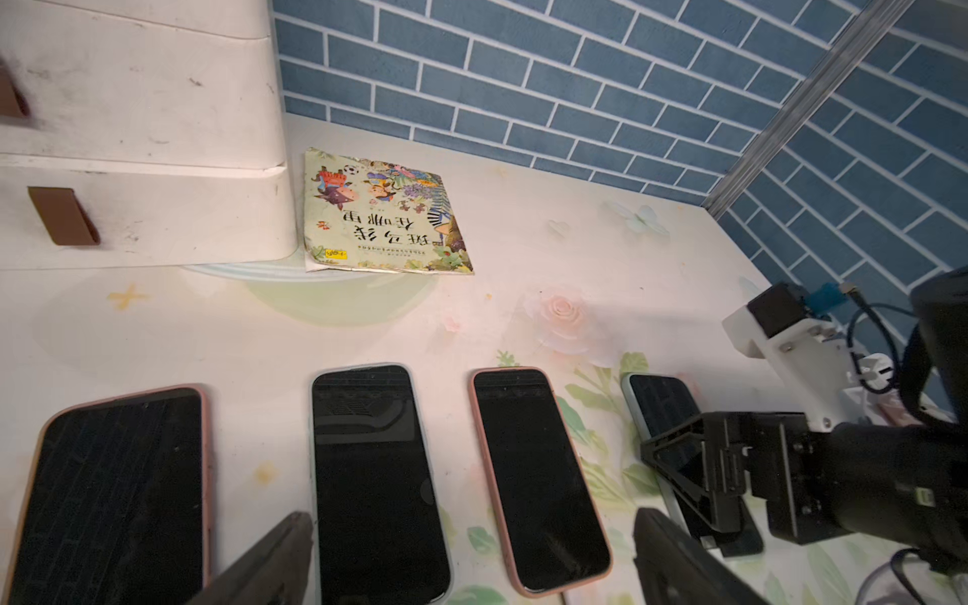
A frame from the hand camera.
**Question for the scene: gripper goes 7 cm ahead in its facing direction — is the pink-cased phone at (475, 408) still beyond it?**
yep

**So if I just push forward from here, do I pass within 3.5 cm of the pink-cased phone at (475, 408)?**
nope

